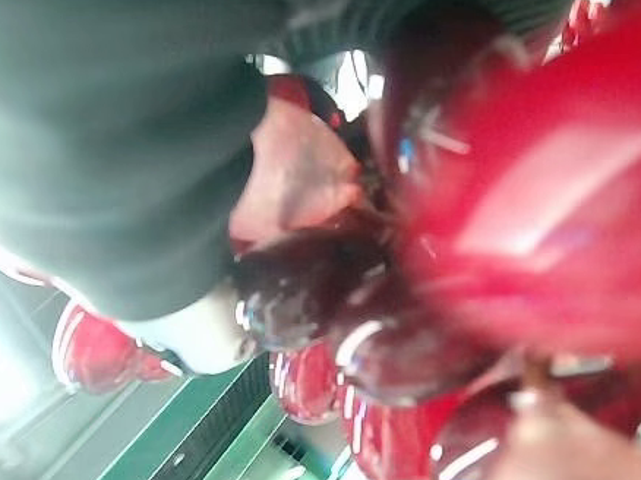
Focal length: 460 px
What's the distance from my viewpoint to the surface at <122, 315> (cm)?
7.2 centimeters
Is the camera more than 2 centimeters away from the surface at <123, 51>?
Yes
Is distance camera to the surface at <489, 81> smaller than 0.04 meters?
No
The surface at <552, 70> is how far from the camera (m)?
0.060 meters
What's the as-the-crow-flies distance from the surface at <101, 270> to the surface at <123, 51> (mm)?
30 millimeters
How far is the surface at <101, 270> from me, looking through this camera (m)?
0.064 meters
